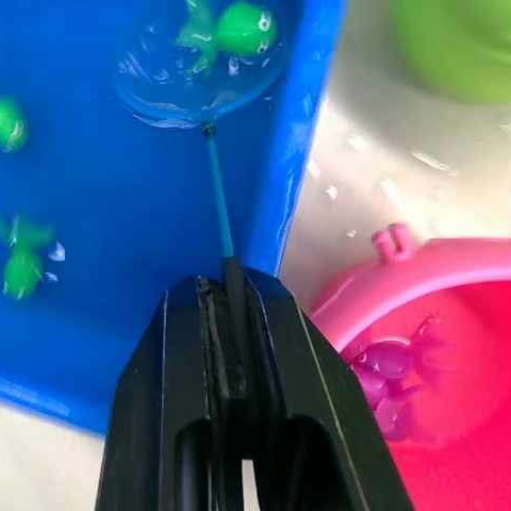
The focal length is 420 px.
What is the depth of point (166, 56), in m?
0.160
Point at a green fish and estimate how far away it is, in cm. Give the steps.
Pixel: (242, 29)
Edges: (178, 36), (276, 36)
Span in pixels = 276 − 178 = 98 px
True span ≈ 3.7 cm
Distance = focal length × true span ÷ span in pixels = 420 × 3.7 ÷ 98 = 15.9 cm
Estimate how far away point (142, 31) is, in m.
0.161
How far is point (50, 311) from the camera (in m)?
0.178
